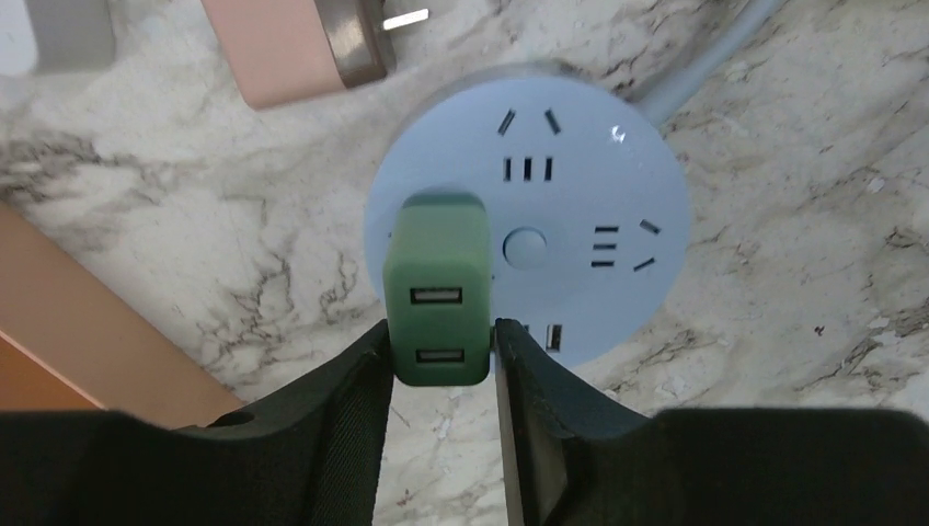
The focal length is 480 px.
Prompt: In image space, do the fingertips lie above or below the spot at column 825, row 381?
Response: The fingertips appear above the spot at column 825, row 381 in the frame.

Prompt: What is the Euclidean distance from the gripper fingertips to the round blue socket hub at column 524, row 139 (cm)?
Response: About 6.2 centimetres from the round blue socket hub at column 524, row 139.

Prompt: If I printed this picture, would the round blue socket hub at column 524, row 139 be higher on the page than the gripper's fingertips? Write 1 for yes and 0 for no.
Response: 1.

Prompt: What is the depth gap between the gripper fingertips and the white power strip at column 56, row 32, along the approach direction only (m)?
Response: I'd say 0.058 metres.

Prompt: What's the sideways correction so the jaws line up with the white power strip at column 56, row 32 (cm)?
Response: It comes to 11.1 centimetres left.

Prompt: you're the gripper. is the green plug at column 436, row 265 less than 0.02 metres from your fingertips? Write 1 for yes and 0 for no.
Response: 0

